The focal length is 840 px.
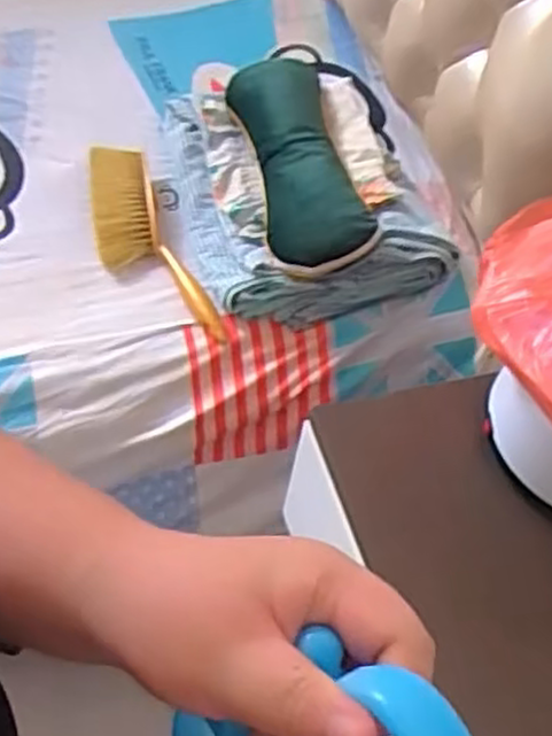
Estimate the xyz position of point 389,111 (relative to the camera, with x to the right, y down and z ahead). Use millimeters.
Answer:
(186, -420, 1431)

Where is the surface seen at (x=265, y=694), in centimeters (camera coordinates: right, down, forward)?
(-0.3, 8.9, 22.3)

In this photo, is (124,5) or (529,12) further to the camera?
(124,5)

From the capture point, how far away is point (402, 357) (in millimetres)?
1110

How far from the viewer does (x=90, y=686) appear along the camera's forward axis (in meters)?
0.93

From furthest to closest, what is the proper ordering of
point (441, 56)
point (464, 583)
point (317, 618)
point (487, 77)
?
point (441, 56) → point (487, 77) → point (464, 583) → point (317, 618)

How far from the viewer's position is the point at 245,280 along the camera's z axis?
3.591ft

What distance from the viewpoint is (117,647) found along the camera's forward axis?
0.25m

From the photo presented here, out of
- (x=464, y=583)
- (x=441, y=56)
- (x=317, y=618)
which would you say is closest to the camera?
(x=317, y=618)

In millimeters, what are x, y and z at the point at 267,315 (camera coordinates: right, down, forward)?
(-11, -68, 1103)

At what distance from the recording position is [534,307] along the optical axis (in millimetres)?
662

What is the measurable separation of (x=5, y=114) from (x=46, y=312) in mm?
424

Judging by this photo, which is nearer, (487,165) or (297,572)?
(297,572)

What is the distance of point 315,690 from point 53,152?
1.23 metres

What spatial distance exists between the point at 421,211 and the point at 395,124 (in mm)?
253

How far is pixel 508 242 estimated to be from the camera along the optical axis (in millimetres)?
712

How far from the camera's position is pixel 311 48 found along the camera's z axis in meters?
1.50

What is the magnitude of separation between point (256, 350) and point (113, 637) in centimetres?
85.1

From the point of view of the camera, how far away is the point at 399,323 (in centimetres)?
114.6

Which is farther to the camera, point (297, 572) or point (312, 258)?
point (312, 258)

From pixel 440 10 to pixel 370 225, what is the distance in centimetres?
38.6

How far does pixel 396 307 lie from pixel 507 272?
1.570 feet

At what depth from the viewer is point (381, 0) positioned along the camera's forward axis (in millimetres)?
1554
